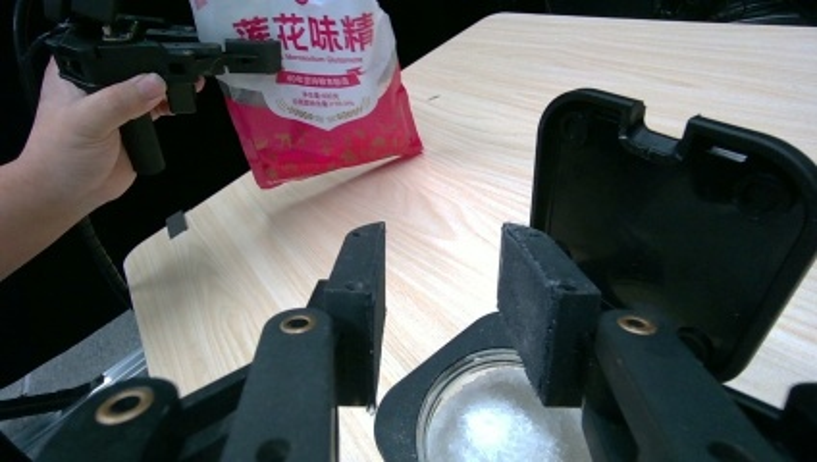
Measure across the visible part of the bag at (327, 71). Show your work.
True size ≈ 14.0 cm
Edges: (226, 97), (396, 54)
Size in the image = √((396 − 226)² + (97 − 54)²) = 175 px
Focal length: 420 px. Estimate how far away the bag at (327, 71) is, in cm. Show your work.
Depth = focal length × true size / size in the image = 420 × 14.0 / 175 = 33.6 cm
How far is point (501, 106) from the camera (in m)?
0.423
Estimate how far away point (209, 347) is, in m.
0.318
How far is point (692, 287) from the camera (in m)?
0.108
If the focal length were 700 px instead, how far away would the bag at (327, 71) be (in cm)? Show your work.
Depth = focal length × true size / size in the image = 700 × 14.0 / 175 = 56.0 cm
